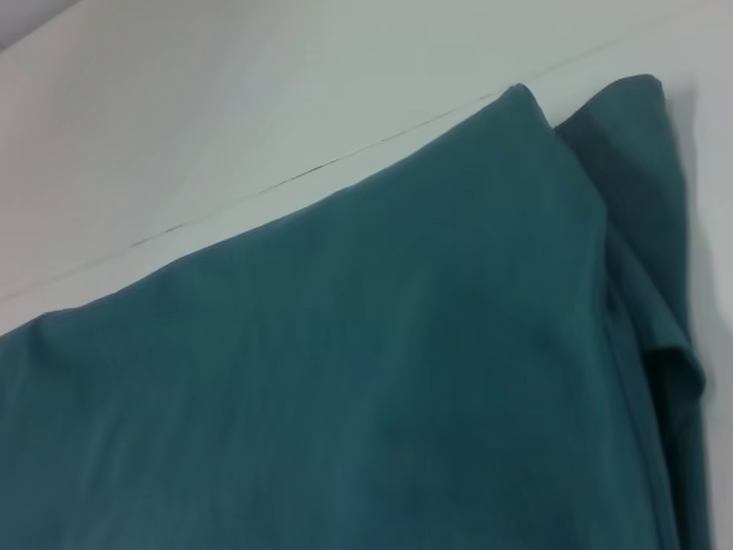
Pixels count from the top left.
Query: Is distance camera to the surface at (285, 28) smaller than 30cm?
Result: No.
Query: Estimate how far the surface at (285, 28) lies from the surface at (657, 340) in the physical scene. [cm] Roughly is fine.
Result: 47
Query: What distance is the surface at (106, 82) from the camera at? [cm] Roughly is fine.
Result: 82
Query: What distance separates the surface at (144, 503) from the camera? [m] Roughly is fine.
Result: 0.37
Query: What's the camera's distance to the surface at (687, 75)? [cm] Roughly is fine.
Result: 34
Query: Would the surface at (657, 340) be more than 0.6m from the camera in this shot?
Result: No.
